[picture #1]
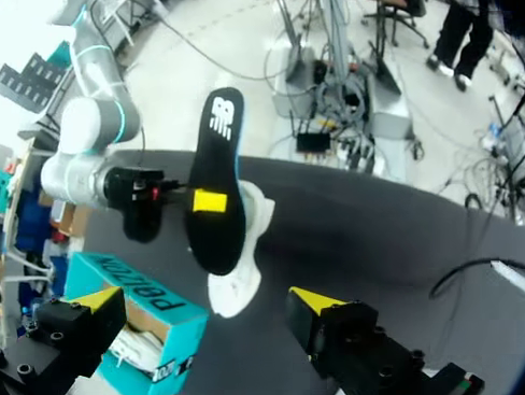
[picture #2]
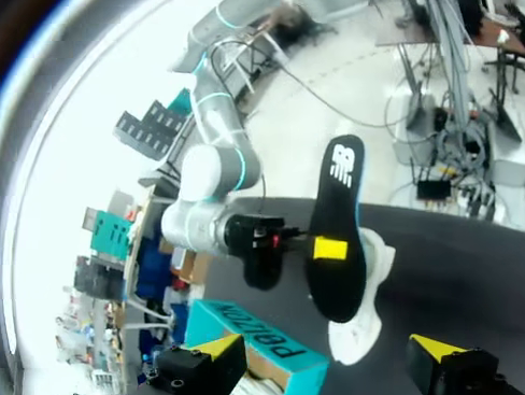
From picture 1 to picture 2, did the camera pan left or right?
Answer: left
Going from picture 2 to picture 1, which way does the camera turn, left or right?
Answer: right
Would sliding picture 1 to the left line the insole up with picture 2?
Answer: no
